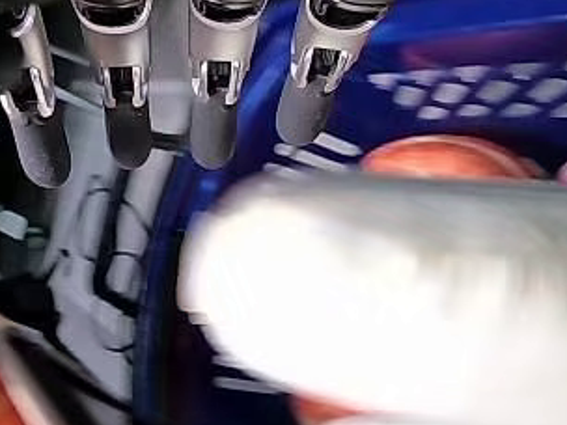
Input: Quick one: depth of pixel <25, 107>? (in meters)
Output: 0.139 m
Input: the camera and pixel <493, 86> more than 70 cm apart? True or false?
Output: false
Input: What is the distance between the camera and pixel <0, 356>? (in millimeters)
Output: 439 mm
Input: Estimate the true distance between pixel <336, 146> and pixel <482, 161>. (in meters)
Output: 0.116 m
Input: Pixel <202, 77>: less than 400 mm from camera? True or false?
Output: true
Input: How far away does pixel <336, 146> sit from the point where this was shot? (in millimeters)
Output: 455 mm
